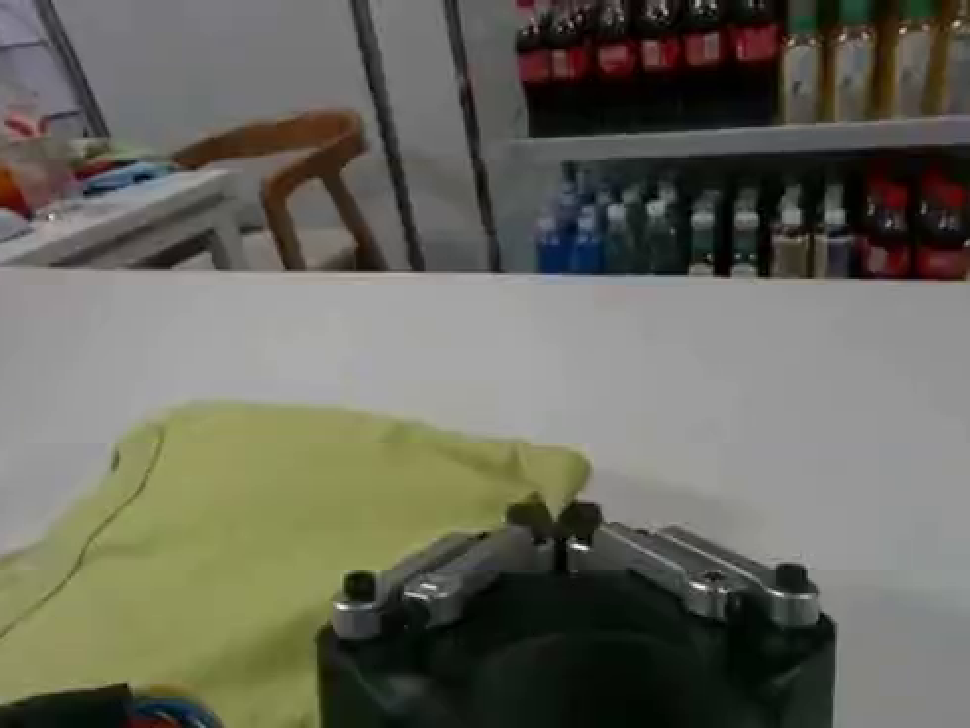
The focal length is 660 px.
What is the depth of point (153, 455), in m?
0.341
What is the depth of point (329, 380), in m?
0.387
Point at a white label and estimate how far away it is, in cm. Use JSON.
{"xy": [800, 62], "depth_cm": 97.4}
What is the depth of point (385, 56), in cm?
182.0
